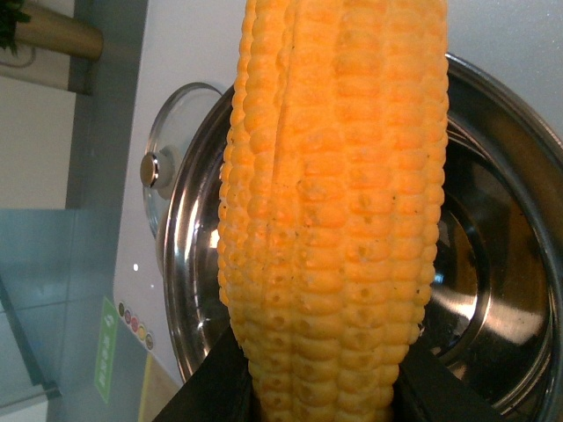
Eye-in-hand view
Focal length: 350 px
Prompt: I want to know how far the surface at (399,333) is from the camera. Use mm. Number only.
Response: 66

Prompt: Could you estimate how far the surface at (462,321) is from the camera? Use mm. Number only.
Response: 218

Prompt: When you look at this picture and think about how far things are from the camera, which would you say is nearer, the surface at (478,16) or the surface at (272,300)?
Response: surface at (272,300)

